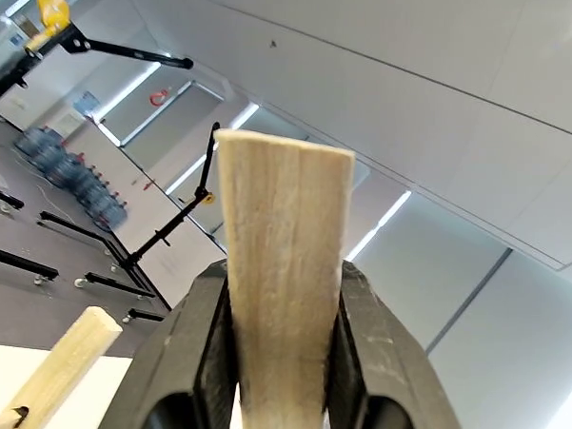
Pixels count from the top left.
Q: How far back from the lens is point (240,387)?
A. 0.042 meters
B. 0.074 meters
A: B. 0.074 meters
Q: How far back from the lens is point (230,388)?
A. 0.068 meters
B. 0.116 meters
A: A. 0.068 meters
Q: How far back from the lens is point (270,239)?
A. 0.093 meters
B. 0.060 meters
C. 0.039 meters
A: B. 0.060 meters
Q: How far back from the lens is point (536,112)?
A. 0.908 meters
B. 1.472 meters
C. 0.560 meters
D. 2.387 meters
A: B. 1.472 meters
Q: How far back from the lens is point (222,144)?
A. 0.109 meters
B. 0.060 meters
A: B. 0.060 meters
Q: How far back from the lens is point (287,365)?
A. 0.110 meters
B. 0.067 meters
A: B. 0.067 meters
